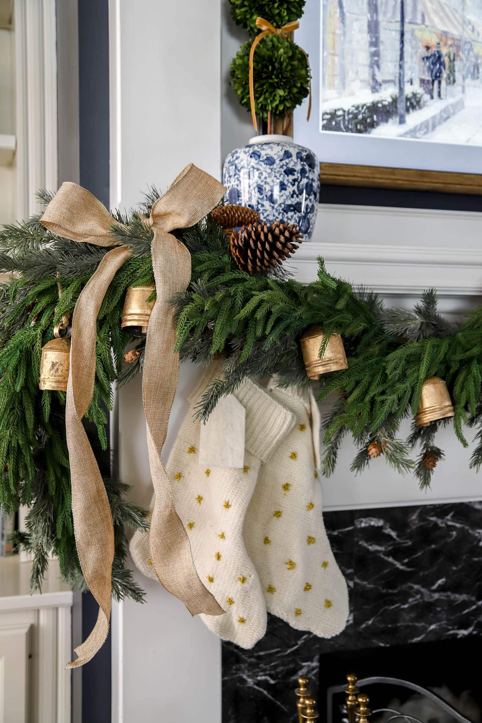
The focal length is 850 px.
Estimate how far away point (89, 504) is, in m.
1.353
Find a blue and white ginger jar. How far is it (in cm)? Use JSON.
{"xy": [274, 180], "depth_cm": 158.8}
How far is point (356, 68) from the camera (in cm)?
188.9
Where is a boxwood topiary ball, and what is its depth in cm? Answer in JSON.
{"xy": [271, 76], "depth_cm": 167.5}
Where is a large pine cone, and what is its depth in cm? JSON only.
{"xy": [264, 245], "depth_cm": 139.0}
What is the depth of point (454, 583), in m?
1.986
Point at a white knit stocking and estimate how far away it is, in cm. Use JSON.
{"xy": [223, 513], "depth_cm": 161.5}
